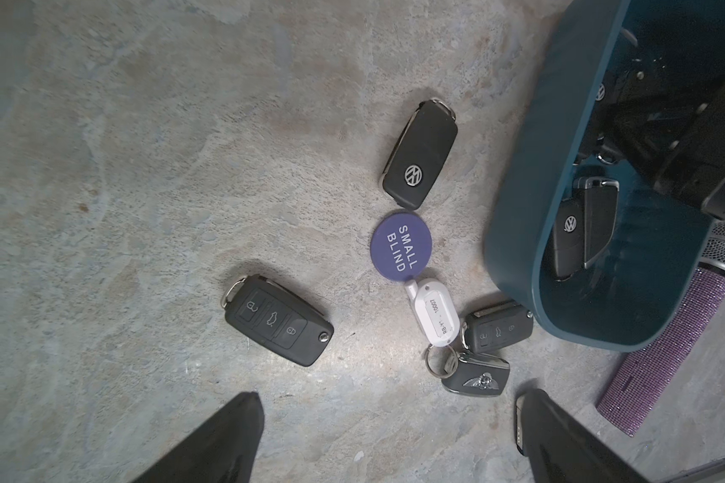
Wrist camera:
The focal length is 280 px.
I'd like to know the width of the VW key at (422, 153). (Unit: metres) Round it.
That'd be about 0.03 metres.
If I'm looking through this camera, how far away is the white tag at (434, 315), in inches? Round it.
Looks like 8 inches.
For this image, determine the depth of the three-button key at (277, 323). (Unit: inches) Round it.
That's 7 inches.
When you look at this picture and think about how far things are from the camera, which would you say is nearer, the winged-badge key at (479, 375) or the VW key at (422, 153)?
Looks like the VW key.
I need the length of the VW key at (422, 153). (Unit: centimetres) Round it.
7 centimetres, roughly.
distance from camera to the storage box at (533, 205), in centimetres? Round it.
Somewhere near 18 centimetres.
